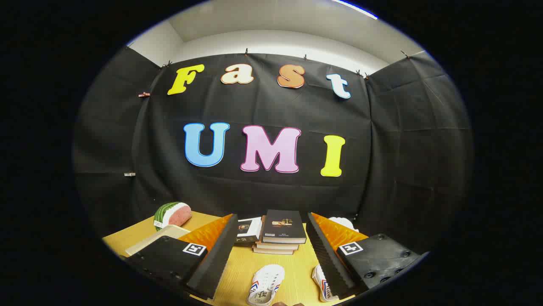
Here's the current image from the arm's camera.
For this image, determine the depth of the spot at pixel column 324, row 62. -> It's roughly 91.8 centimeters from the lens.
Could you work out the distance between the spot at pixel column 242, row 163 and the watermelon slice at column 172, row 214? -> Around 54.3 centimeters.
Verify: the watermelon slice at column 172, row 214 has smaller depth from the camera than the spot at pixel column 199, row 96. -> yes
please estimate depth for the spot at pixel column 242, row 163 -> Close to 85.2 centimeters.
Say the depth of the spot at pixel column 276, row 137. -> Approximately 86.8 centimeters.
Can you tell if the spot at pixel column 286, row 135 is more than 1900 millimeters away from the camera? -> no
